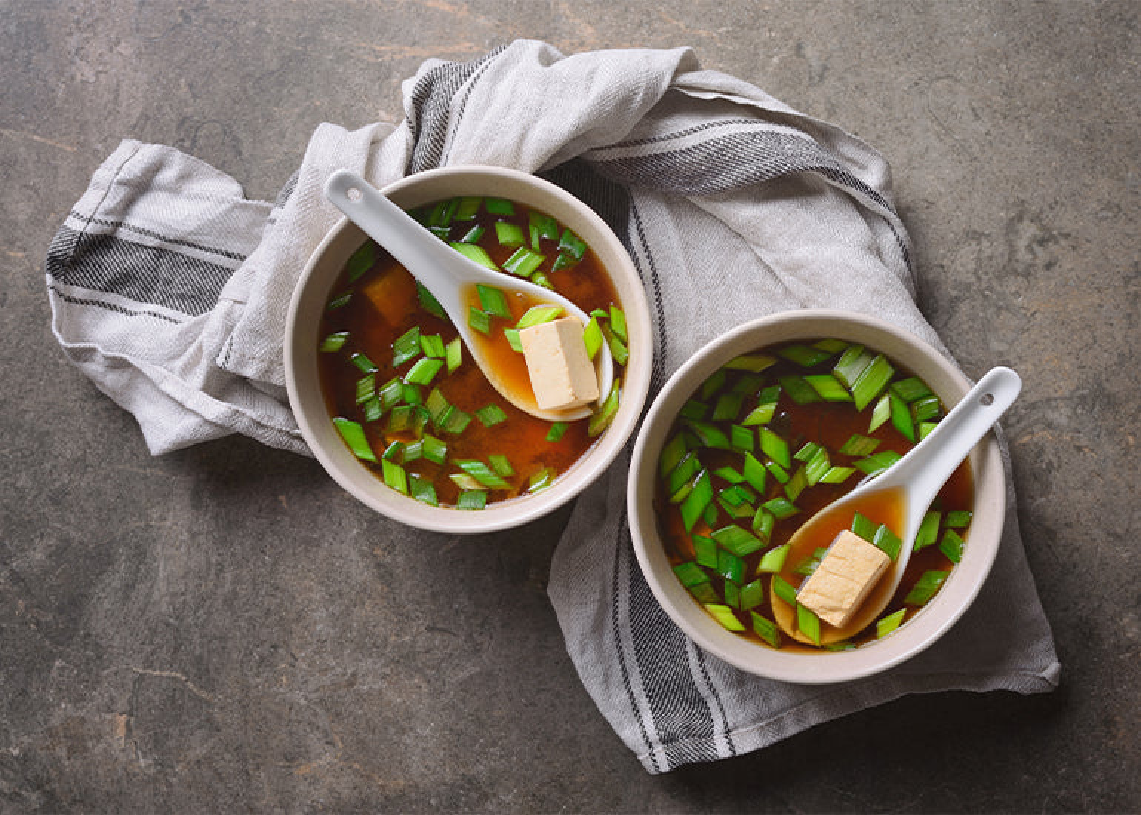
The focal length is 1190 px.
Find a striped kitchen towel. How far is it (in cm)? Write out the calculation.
Location: (698, 270)
Endpoints: (113, 159), (1009, 507)
Span in pixels = √((1009 − 113)² + (507 − 159)²) = 961 px
Actual span ≈ 39.2 cm
Distance = focal length × actual span ÷ span in pixels = 1190 × 39.2 ÷ 961 = 48.5 cm
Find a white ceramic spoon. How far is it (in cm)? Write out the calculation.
Location: (452, 280)
Endpoints: (331, 177), (589, 405)
Span in pixels = √((589 − 331)² + (405 − 177)²) = 344 px
Actual span ≈ 12.9 cm
Distance = focal length × actual span ÷ span in pixels = 1190 × 12.9 ÷ 344 = 44.6 cm
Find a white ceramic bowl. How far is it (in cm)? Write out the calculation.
Location: (823, 660)
Endpoints: (731, 331), (891, 666)
Span in pixels = √((891 − 731)² + (666 − 331)²) = 371 px
Actual span ≈ 13.4 cm
Distance = focal length × actual span ÷ span in pixels = 1190 × 13.4 ÷ 371 = 43.0 cm
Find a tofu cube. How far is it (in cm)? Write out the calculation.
Location: (843, 578)
Endpoints: (815, 614), (870, 543)
Span in pixels = √((870 − 815)² + (614 − 543)²) = 90 px
Actual span ≈ 3.2 cm
Distance = focal length × actual span ÷ span in pixels = 1190 × 3.2 ÷ 90 = 42.3 cm
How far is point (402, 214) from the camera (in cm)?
43.8
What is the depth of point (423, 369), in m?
0.457
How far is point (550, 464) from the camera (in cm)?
45.9
